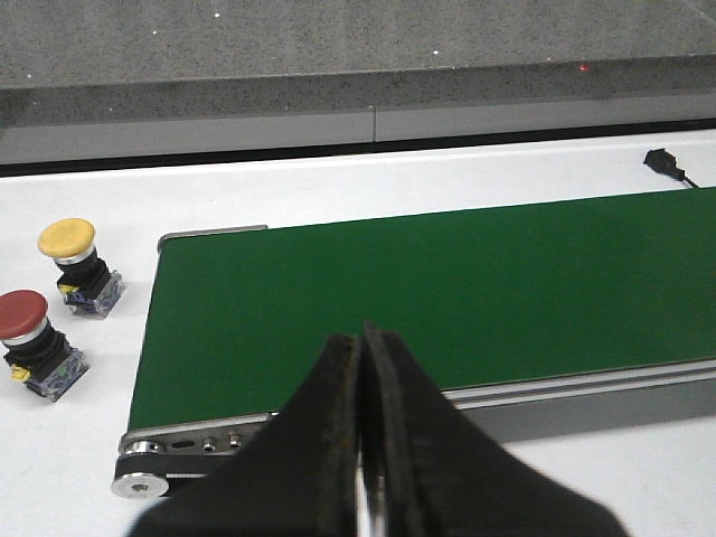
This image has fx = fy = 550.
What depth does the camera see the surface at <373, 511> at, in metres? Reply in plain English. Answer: Estimated at 0.093 metres.
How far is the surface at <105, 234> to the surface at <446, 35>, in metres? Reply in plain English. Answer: roughly 0.397 metres
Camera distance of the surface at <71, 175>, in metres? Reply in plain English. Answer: That's 0.572 metres.
